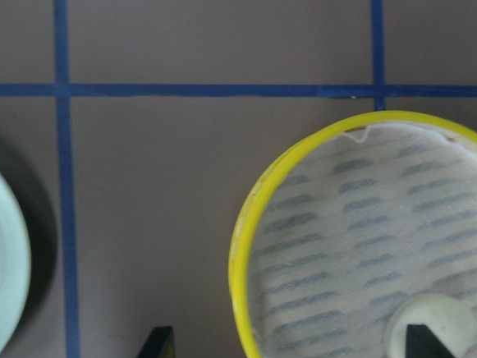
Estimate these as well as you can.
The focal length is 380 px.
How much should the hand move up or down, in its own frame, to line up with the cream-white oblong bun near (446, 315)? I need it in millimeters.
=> down: 39 mm
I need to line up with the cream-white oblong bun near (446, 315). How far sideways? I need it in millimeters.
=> right: 124 mm
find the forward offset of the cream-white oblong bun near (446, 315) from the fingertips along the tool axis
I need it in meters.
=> 0.109 m
